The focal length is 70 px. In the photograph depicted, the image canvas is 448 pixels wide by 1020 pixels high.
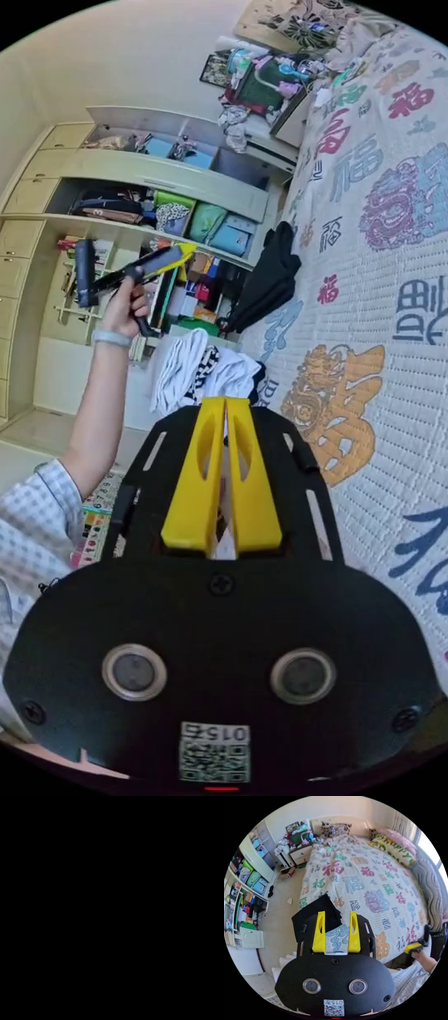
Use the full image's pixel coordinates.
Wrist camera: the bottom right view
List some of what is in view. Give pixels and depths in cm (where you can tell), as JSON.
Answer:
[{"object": "bed", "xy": [373, 889], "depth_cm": 51.3}, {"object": "folded black short sleeve", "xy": [317, 912]}]

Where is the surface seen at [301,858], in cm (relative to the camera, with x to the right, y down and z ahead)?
(-94.8, -137.2, 125.2)

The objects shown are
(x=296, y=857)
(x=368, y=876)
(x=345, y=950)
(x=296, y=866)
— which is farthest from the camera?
(x=296, y=866)

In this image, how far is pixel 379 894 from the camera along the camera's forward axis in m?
0.494

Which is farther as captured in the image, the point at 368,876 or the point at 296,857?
the point at 296,857

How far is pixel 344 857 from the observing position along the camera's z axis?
2.290 feet

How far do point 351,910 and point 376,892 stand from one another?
29.2 cm

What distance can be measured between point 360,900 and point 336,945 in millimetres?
379

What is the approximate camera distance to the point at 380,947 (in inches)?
14.69

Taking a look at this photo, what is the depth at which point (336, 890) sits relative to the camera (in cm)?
52.6

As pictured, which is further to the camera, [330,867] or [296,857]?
[296,857]

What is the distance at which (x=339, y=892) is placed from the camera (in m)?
0.517

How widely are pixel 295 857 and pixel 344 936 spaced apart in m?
2.078

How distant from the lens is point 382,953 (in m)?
0.352

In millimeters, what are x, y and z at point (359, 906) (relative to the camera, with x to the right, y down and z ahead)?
(167, -25, 472)

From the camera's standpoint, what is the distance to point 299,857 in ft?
3.980

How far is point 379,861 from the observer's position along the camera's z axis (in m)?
0.649

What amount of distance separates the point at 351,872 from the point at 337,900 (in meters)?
0.352
